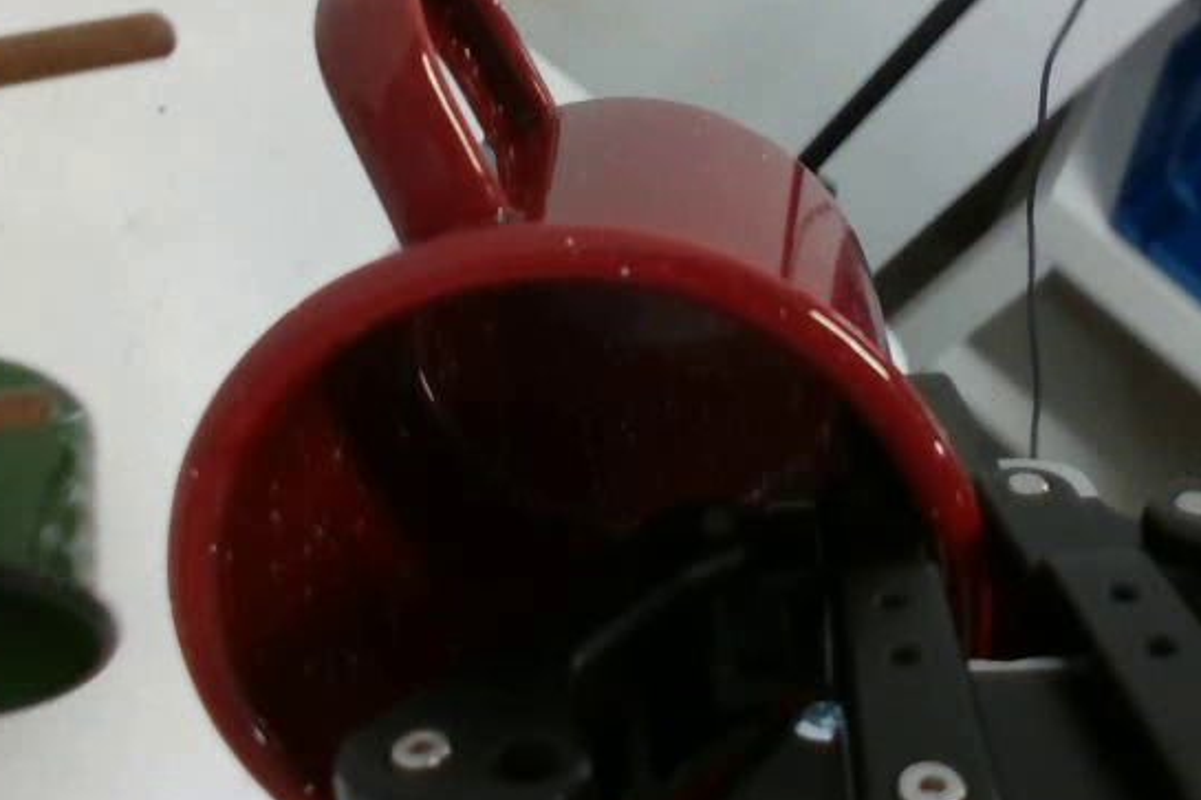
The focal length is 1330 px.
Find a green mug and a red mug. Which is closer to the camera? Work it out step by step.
Green mug: pixel (40, 626), depth ≈ 35.9 cm
Red mug: pixel (618, 327), depth ≈ 21.2 cm
Depths: 21.2 < 35.9
Closer to the camera: red mug
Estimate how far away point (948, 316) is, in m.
1.094
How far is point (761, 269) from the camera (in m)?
0.138
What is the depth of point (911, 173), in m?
1.060
